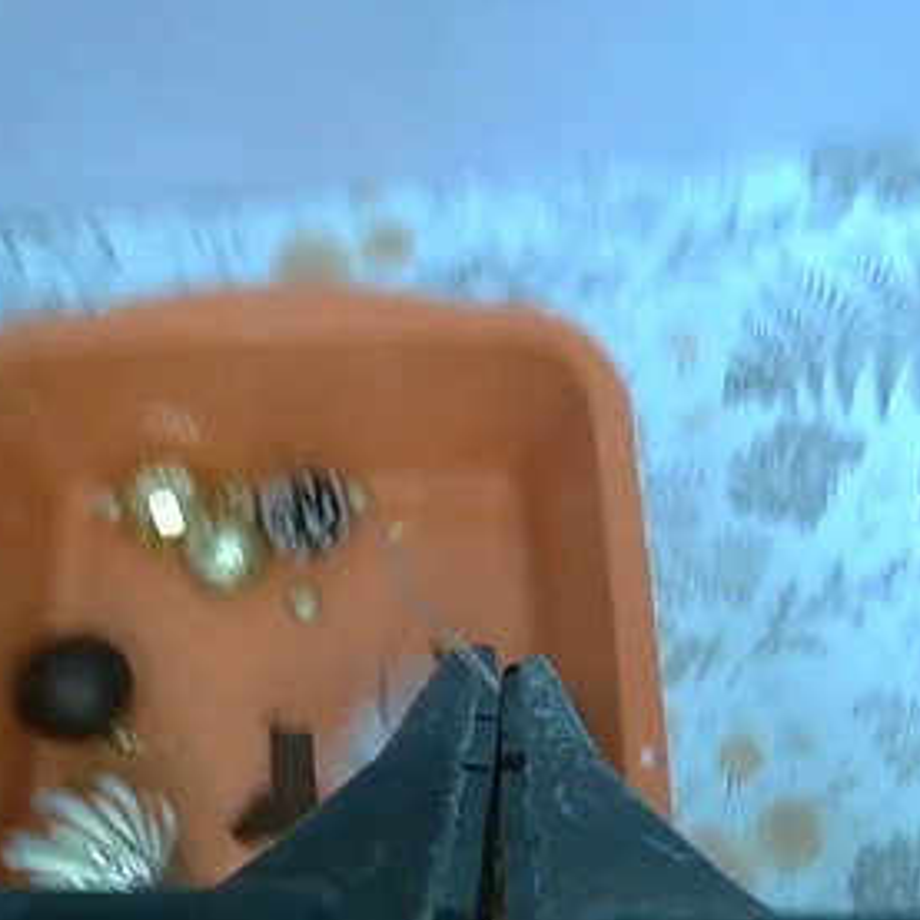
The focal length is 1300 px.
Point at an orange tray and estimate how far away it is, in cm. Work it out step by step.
Position in the image: (483, 420)
Opposite edges: (206, 293), (252, 795)
Apparent size = √((252 - 206)² + (795 - 293)²) = 504 px
Real size ≈ 21.2 cm
Distance from the camera = focal length × real size / apparent size = 1300 × 21.2 / 504 = 54.7 cm
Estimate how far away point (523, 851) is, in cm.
8.7
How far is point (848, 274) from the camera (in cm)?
67.6
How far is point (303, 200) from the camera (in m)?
0.68
